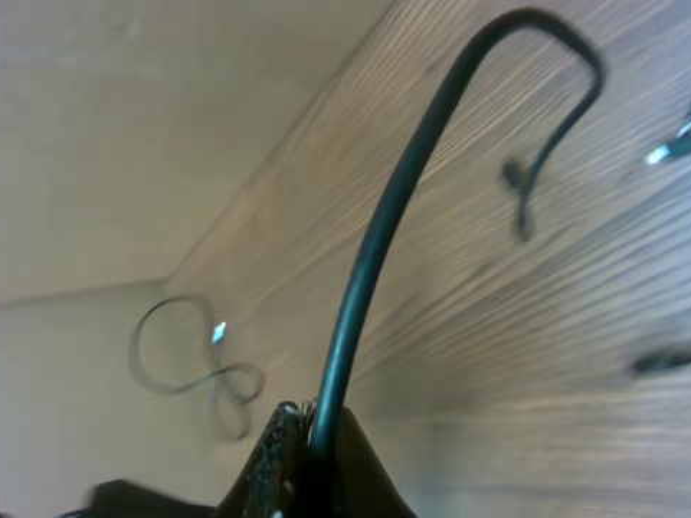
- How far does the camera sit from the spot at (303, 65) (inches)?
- 18.9 in, roughly.
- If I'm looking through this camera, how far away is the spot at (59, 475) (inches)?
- Depth: 33.2 in.
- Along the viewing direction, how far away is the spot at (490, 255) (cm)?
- 40.6 cm or so.
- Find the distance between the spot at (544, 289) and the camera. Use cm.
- Around 37.3 cm.
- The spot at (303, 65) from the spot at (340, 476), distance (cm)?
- 47.8 cm or so.
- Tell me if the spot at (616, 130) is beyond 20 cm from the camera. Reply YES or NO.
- YES.
